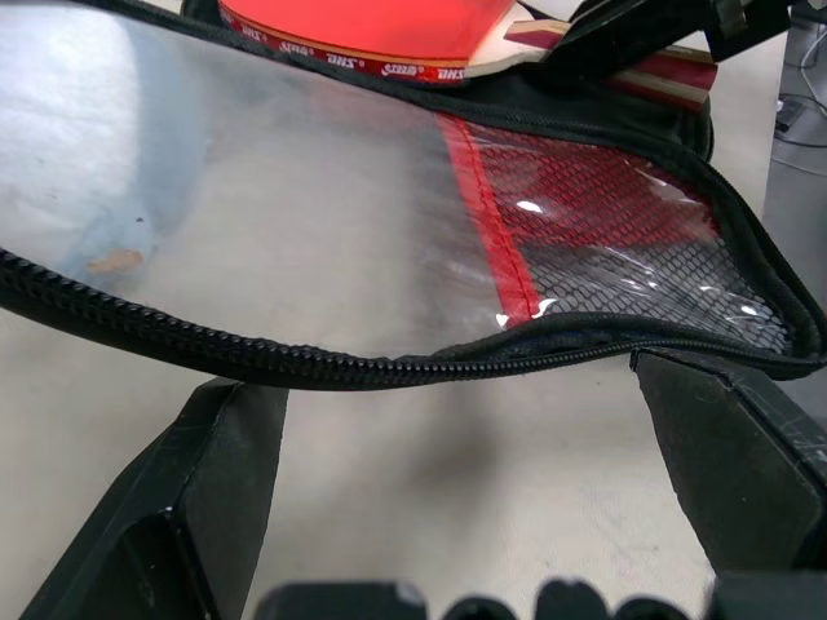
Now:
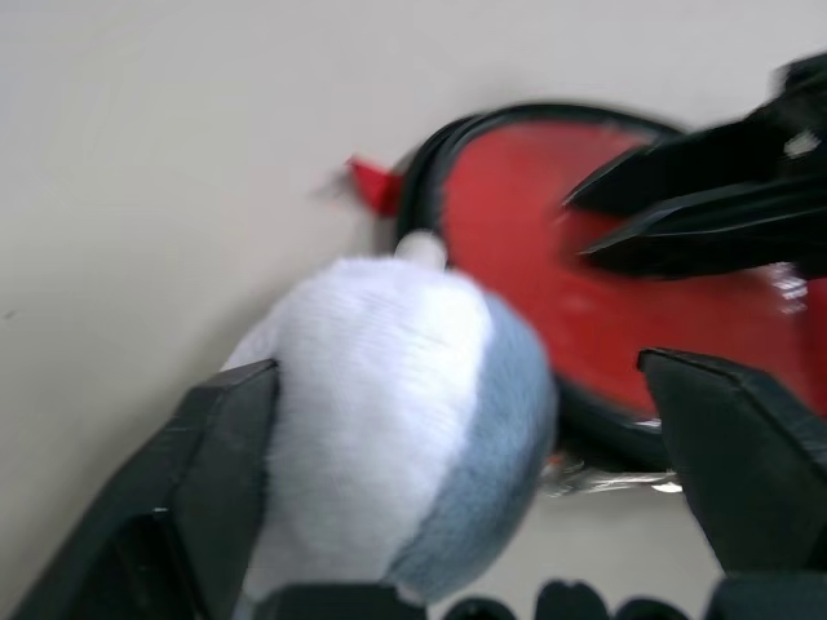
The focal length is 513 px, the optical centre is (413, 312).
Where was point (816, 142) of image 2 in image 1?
out of view
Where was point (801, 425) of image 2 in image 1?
on the gripper
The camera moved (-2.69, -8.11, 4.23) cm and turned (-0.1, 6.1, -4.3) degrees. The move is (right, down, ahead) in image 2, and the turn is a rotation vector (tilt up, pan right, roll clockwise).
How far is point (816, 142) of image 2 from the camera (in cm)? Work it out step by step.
Same point in image 1: out of view, so can't triangulate
Estimated depth ~ 14.0 cm
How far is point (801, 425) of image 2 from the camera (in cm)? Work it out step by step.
Same point in image 1: it moves with the camera, so can't triangulate
Estimated depth ~ 6.6 cm
